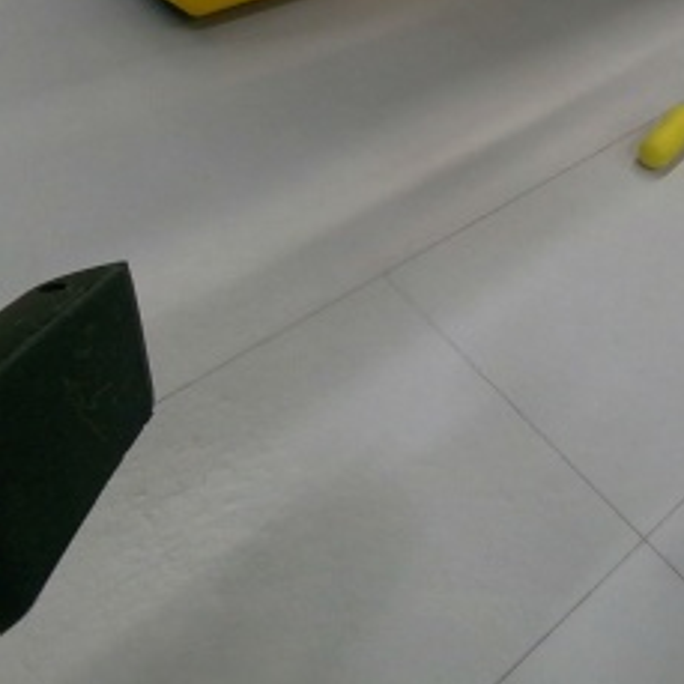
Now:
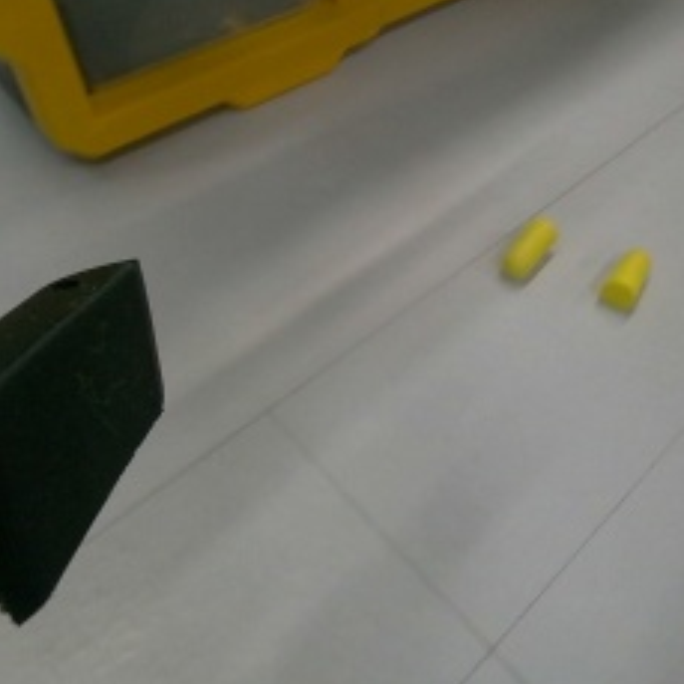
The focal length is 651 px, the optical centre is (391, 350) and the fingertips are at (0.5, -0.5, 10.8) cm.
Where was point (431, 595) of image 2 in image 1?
[575, 477]
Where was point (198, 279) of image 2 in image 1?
[308, 145]
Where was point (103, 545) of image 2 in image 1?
[202, 392]
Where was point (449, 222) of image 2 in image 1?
[578, 108]
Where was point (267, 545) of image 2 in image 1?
[386, 408]
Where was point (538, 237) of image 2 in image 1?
[679, 128]
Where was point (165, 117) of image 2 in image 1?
out of view
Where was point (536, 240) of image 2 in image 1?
[677, 130]
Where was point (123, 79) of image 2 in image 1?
out of view
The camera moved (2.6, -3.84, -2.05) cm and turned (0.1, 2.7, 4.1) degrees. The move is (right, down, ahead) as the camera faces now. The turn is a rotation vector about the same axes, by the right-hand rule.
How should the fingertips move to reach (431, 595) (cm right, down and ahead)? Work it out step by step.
In image 1: (575, 477)
Lens distortion: small
With the camera's turn undone = (575, 477) rotated by (-0.1, -2.7, -4.1) degrees = (551, 464)
Disparity in y = 464 − 595 = -131 px
Pixels from centre = 464 − 350 = 114 px
Depth = (focal length × move down − pixels from centre × move ahead) ÷ disparity = (651 × (-3.84) − 114 × (-2.05)) ÷ (-131) = (-2499.84 − (-233.7)) ÷ (-131) = -2266.14 ÷ (-131) = 17.3 cm
Right of the camera = (x − centre x) × depth ÷ focal length = (431 − 391) × 17.3 ÷ 651 = 1.1 cm
Down from the camera = (y − centre y) × depth ÷ focal length = (595 − 350) × 17.3 ÷ 651 = 6.5 cm
From the fingertips = (right, down, depth) − fingertips = (1.1, 6.5, 17.3) − (0.5, -0.5, 10.8) = (0.6, 7.0, 6.5) cm
Would closing now pinch that exact spot? no
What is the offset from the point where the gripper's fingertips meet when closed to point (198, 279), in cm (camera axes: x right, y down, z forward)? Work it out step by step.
In image 1: (308, 145)
Lens distortion: small
With the camera's turn undone = (308, 145) rotated by (-0.1, -2.7, -4.1) degrees = (262, 152)
Disparity in y = 152 − 279 = -127 px
Pixels from centre = 152 − 350 = -198 px
Depth = (focal length × move down − pixels from centre × move ahead) ÷ disparity = (651 × (-3.84) − (-198) × (-2.05)) ÷ (-127) = (-2499.84 − 405.9) ÷ (-127) = -2905.74 ÷ (-127) = 22.9 cm
Right of the camera = (x − centre x) × depth ÷ focal length = (198 − 391) × 22.9 ÷ 651 = -6.8 cm
Down from the camera = (y − centre y) × depth ÷ focal length = (279 − 350) × 22.9 ÷ 651 = -2.5 cm
From the fingertips = (right, down, depth) − fingertips = (-6.8, -2.5, 22.9) − (0.5, -0.5, 10.8) = (-7.3, -2.0, 12.1) cm
Would closing now pinch that exact spot? no
